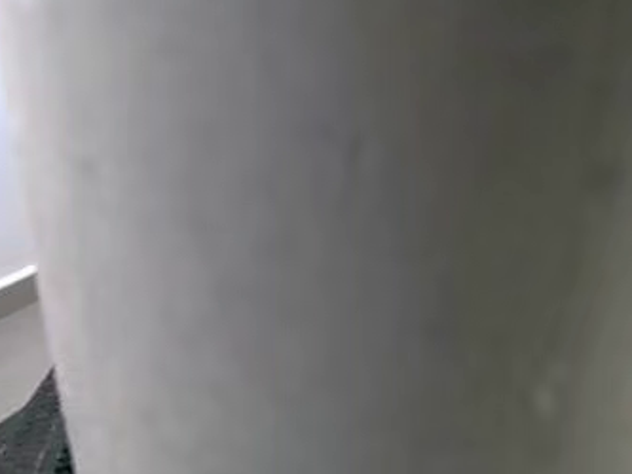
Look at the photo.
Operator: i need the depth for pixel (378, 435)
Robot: 62 millimeters
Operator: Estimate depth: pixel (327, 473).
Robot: 65 millimeters
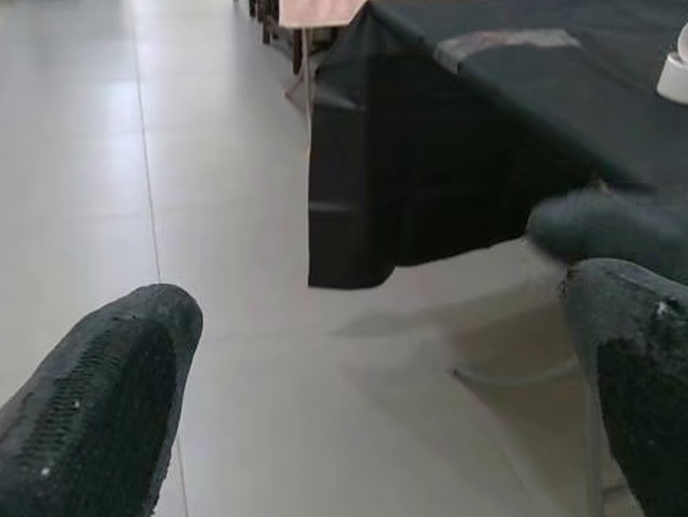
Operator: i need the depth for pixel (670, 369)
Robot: 72 millimeters
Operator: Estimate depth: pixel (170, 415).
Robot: 91 millimeters
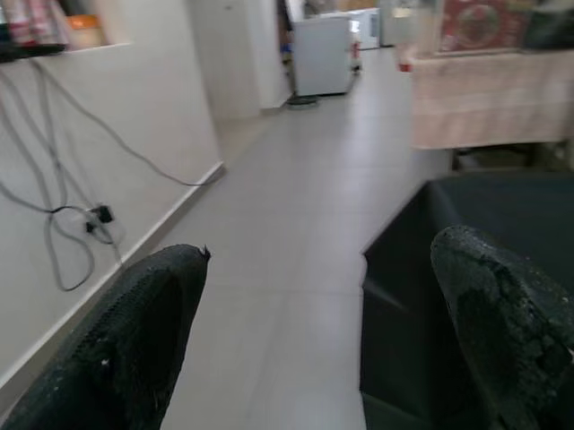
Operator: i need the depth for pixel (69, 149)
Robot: 1110 millimeters
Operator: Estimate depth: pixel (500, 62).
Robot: 814 millimeters
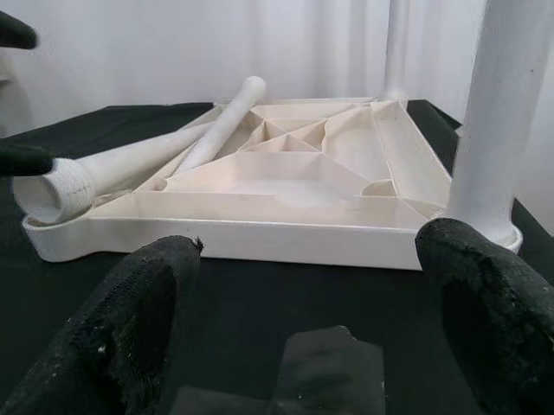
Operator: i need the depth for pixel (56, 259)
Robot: 272 millimeters
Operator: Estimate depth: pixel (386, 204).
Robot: 248 millimeters
